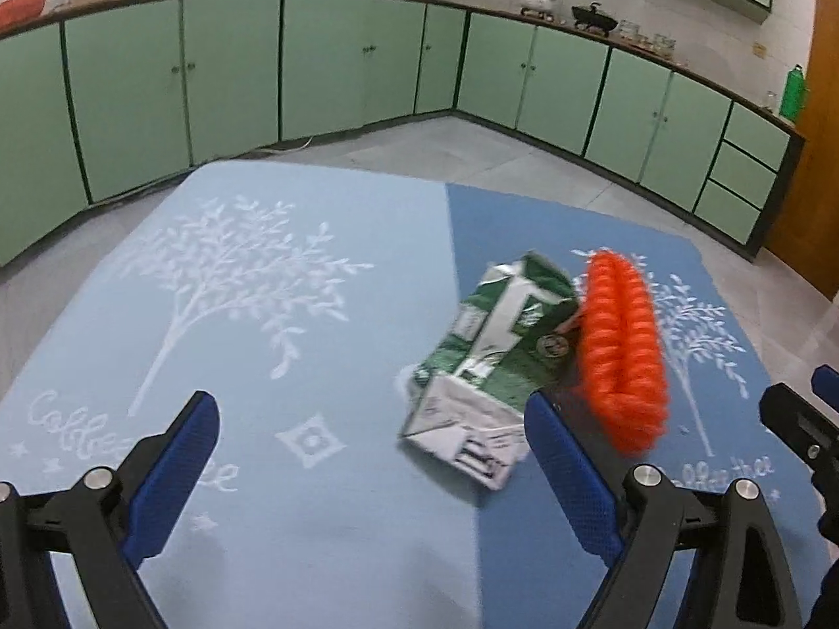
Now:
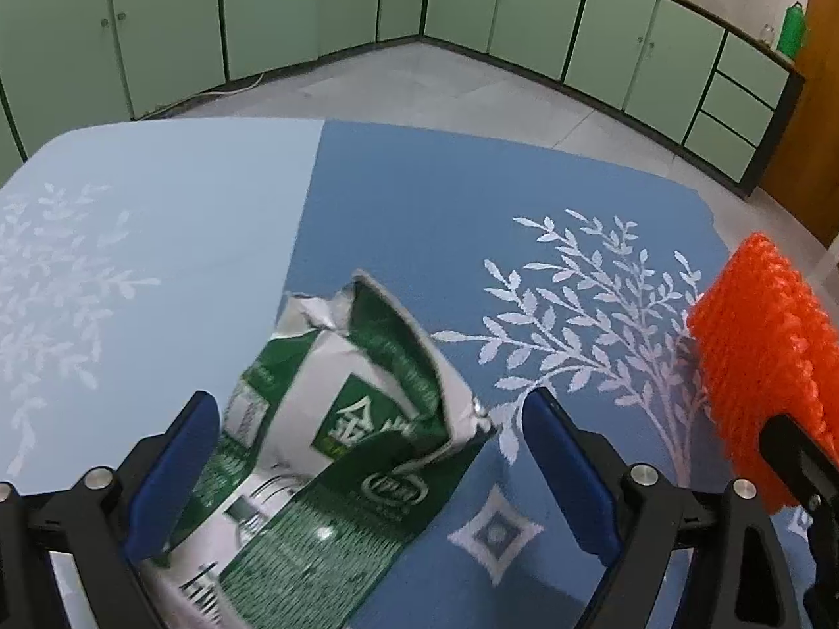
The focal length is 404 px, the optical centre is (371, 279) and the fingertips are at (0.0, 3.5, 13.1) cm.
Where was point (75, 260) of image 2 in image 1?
[291, 249]
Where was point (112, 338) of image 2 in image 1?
[352, 296]
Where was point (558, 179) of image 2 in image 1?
[599, 229]
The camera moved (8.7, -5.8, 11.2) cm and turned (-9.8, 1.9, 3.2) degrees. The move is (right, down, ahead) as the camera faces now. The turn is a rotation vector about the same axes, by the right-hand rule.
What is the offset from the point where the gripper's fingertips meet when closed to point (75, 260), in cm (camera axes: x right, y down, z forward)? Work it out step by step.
Same point in image 1: (291, 249)
Lens distortion: too large to triangulate
Depth by eye ≈ 17.0 cm
Right of the camera ≈ -15.5 cm
Down from the camera ≈ -1.0 cm
From the fingertips = (right, down, depth) - fingertips = (-15.5, -1.0, 17.0) - (0.0, 3.5, 13.1) = (-15.5, -4.5, 3.9) cm
Between the fingers? no
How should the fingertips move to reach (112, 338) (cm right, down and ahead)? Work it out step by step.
Same point in image 1: (352, 296)
Lens distortion: too large to triangulate
Depth by eye ≈ 14.4 cm
Right of the camera ≈ -10.9 cm
Down from the camera ≈ 2.5 cm
From the fingertips = (right, down, depth) - fingertips = (-10.9, 2.5, 14.4) - (0.0, 3.5, 13.1) = (-10.9, -1.0, 1.3) cm
Between the fingers? no
